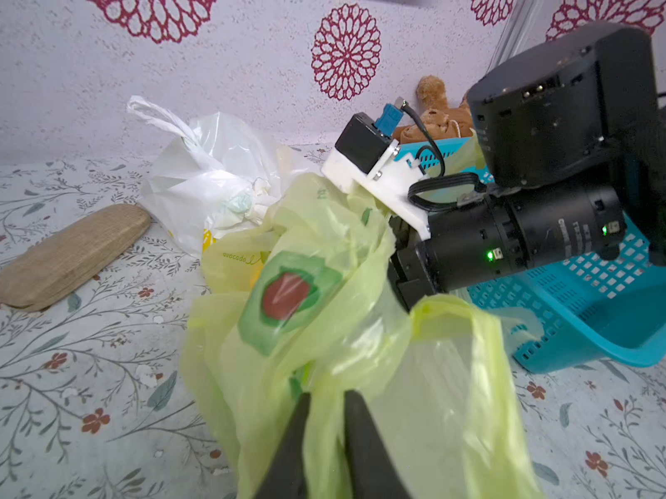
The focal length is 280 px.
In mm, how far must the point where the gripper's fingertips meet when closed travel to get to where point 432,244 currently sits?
120

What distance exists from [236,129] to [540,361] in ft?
1.30

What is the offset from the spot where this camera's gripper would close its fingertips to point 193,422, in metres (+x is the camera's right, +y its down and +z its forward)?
(-0.117, 0.085, 0.139)

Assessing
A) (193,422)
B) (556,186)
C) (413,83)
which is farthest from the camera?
(413,83)

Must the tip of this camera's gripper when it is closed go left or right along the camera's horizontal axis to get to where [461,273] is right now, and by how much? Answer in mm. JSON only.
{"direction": "right", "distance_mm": 82}

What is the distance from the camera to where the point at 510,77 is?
13.7 cm

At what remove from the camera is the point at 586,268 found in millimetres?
376

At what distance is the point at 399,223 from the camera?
7.79 inches

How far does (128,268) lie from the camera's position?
1.104 feet

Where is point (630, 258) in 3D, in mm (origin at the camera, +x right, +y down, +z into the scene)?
(368, 10, 338)

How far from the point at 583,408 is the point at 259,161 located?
0.42 metres

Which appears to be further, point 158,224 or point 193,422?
point 158,224

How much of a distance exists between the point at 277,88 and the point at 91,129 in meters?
0.34

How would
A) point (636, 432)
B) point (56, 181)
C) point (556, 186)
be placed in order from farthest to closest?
point (56, 181) > point (636, 432) > point (556, 186)

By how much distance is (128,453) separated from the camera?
0.713 feet

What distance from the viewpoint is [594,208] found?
0.483ft

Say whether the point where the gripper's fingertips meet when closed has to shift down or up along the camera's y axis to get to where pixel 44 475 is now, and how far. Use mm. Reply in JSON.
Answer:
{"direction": "down", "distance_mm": 103}

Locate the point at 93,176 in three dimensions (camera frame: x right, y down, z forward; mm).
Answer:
(-387, -111, 457)

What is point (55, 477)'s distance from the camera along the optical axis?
0.669 ft

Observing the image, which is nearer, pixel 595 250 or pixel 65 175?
pixel 595 250

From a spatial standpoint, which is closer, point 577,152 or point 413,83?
point 577,152

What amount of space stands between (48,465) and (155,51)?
1.768 feet

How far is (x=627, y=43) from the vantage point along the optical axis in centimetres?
10.7

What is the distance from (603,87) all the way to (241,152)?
0.981 feet

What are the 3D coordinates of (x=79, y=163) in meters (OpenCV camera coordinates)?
(-0.431, -0.138, 0.480)

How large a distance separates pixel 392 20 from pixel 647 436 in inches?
28.65

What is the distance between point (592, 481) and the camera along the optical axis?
235 mm
